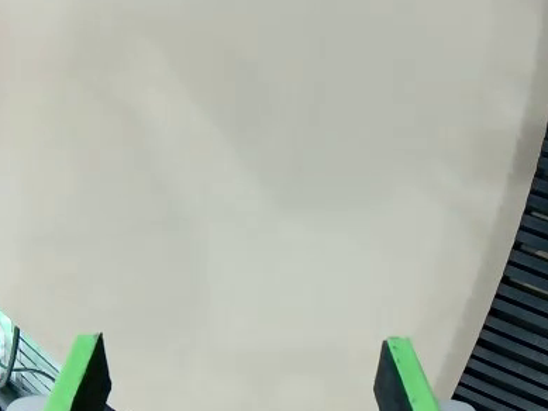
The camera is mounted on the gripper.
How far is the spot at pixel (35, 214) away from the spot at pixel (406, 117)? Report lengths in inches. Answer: That's roughly 13.7 in.
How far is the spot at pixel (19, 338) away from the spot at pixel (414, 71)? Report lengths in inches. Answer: That's roughly 29.4 in.
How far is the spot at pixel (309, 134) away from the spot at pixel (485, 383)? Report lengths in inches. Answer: That's roughly 6.1 in.
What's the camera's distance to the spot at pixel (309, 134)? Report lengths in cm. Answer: 26.6 cm or so.
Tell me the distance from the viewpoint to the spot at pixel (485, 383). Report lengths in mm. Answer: Looks like 213 mm.
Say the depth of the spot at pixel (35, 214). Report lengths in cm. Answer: 42.9 cm from the camera.
